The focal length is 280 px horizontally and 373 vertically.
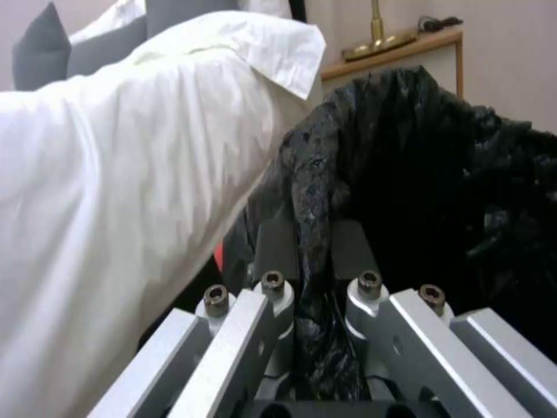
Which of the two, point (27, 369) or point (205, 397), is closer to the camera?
point (205, 397)

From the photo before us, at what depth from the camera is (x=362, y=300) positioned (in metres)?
0.09

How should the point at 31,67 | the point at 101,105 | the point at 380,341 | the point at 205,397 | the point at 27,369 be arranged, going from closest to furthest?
the point at 205,397
the point at 380,341
the point at 27,369
the point at 101,105
the point at 31,67

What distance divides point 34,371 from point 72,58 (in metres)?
1.20

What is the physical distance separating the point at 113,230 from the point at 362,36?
103.5 cm

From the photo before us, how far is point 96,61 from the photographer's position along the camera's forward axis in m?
1.02

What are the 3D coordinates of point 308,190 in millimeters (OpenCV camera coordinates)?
(12, -7, 121)

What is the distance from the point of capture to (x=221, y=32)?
2.149 ft

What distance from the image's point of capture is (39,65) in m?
1.14

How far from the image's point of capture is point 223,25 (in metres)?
0.66

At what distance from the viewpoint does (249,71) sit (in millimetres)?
628

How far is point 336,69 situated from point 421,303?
0.81 m

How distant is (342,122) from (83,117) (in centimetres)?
31.3

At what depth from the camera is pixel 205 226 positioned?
0.43 meters

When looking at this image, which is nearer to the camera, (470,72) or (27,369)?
(27,369)

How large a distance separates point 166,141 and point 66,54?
3.820ft

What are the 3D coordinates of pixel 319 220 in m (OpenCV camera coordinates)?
(0.016, 0.003, 0.114)

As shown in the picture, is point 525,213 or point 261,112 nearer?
point 525,213

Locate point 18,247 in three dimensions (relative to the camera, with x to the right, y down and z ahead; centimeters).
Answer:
(-22.1, 2.2, 23.9)

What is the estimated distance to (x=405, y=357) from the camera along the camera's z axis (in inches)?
3.08

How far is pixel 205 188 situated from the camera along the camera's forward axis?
437 millimetres

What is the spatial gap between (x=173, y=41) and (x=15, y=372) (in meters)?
0.60

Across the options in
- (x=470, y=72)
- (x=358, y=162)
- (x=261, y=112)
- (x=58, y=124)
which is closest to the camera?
(x=358, y=162)
